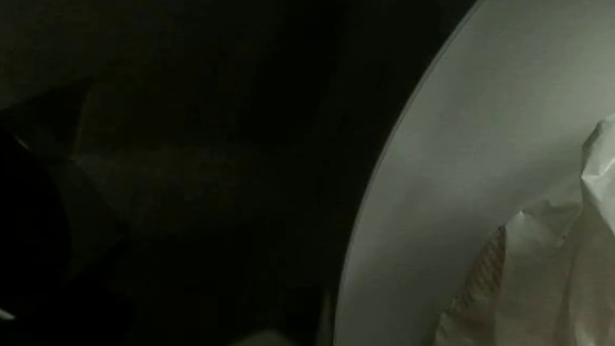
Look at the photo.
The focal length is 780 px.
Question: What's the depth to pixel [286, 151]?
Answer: 184 cm

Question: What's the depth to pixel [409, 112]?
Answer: 51 cm

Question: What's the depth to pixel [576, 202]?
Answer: 44 cm

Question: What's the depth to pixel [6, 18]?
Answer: 198 cm

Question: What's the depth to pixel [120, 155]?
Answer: 200 cm

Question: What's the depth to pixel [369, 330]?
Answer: 58 cm

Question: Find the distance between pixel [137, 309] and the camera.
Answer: 214 cm

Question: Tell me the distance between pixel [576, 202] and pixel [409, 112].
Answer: 13 cm

